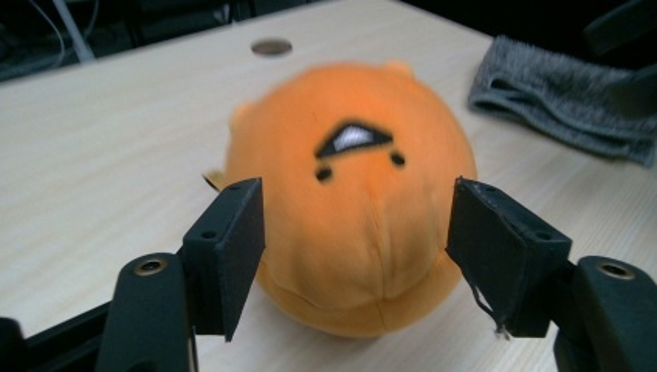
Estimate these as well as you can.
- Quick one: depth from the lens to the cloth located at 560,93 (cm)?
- From where the picture was taken, the cloth located at 560,93 is about 31.3 centimeters away.
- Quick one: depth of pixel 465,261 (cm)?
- From where the picture was taken, pixel 465,261 is about 9.4 centimeters away.
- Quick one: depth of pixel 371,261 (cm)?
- From where the picture was taken, pixel 371,261 is about 11.9 centimeters away.
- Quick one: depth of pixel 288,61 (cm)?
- From where the picture was taken, pixel 288,61 is about 38.2 centimeters away.
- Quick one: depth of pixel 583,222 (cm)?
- From where the picture was taken, pixel 583,222 is about 23.4 centimeters away.
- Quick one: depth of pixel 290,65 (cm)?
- From where the picture was taken, pixel 290,65 is about 37.4 centimeters away.
